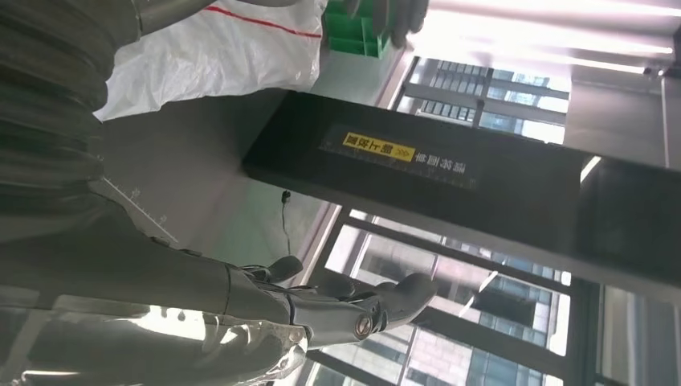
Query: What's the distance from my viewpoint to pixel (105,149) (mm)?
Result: Depth: 251 millimetres.
